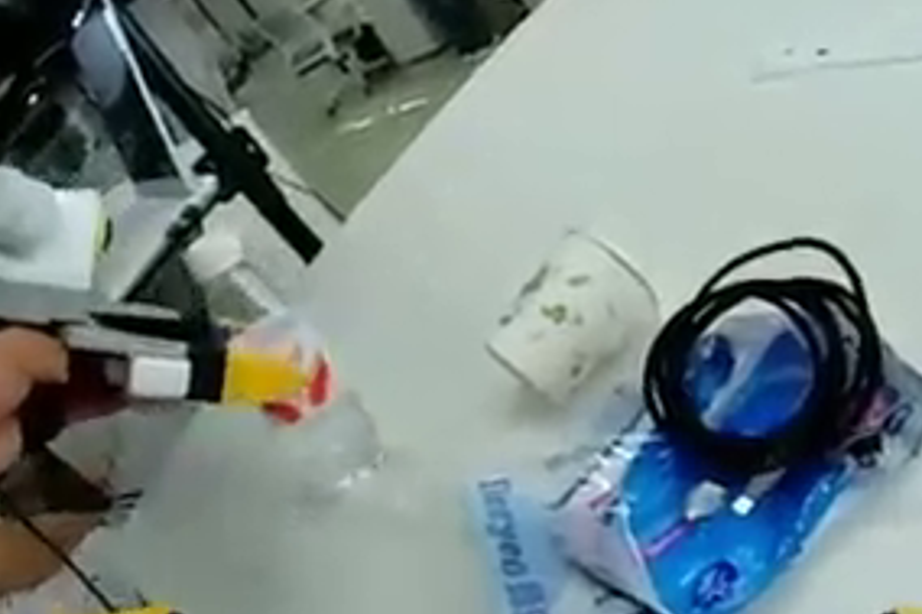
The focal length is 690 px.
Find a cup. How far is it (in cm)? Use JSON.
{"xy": [585, 303], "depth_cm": 35.2}
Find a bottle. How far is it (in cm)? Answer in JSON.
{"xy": [332, 446], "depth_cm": 40.1}
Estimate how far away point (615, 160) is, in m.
0.544
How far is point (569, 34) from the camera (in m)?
0.841
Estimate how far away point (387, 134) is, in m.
3.582
